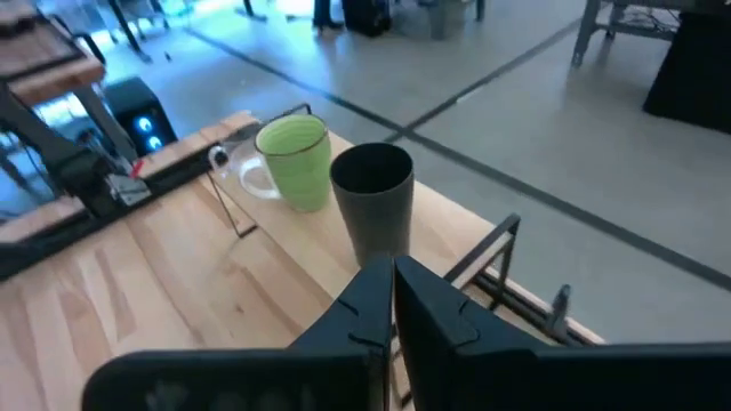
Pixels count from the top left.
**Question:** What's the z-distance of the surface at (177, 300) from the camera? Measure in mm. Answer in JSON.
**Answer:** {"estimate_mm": 593}

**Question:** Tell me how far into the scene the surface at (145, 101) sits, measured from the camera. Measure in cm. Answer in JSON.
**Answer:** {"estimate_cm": 198}

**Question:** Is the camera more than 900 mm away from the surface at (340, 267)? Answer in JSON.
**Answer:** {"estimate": false}

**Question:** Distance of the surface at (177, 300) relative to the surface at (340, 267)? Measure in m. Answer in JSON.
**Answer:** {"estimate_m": 0.33}

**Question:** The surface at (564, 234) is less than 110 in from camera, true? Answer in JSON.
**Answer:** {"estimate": true}

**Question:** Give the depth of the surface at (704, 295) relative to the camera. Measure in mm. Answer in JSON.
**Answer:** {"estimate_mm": 1393}

